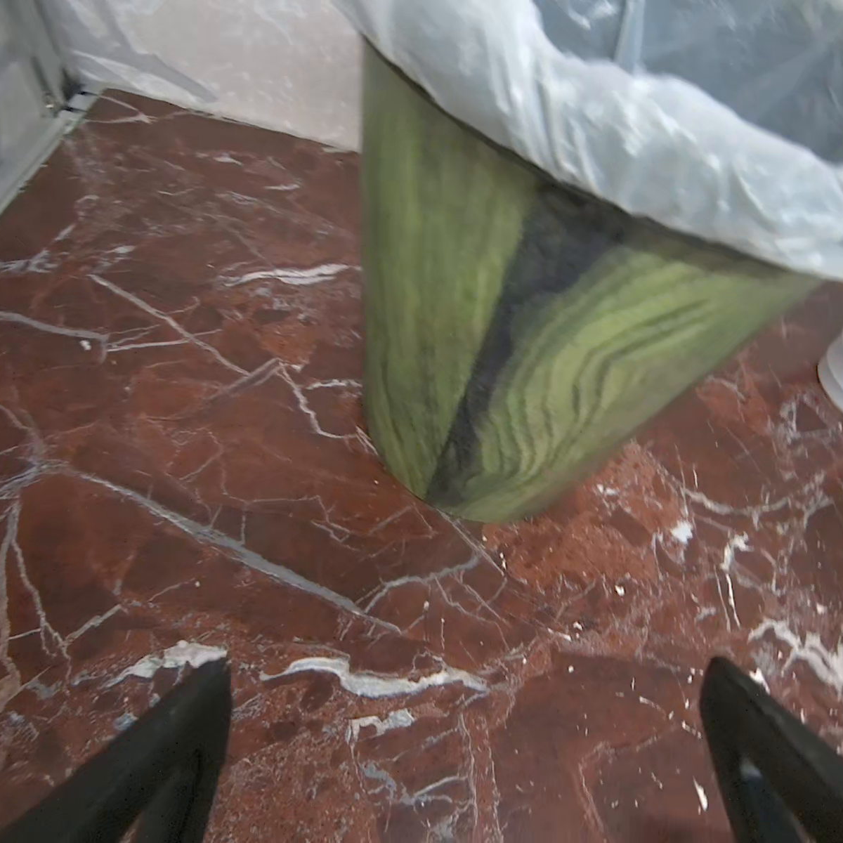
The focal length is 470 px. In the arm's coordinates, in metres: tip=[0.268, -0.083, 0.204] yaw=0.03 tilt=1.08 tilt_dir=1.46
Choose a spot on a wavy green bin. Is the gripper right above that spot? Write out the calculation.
Wavy green bin: pixel (549, 314)
Going straight down, the gripper lands at: (370, 739)
Gap right in the image: about 0.032 m
Gap up in the image: about 0.107 m
Image right, in the arm's axes = (cos(yaw), sin(yaw)) = (cos(0.03), sin(0.03)) = (1.000, 0.030)
Image up, in the arm's axes = (-sin(yaw), cos(yaw)) = (-0.030, 1.000)
Move = gap right * image right + gap up * image up = 0.032 * (1.000, 0.030) + 0.107 * (-0.030, 1.000) = (0.029, 0.108) m
Target = tip + move = (0.268, -0.083) + (0.029, 0.108) = (0.297, 0.025) m
Length of the move = sqrt(0.029^2 + 0.108^2) = 0.112 m
Lined up (within 0.02 m)? 0.112 >= 0.02, so no
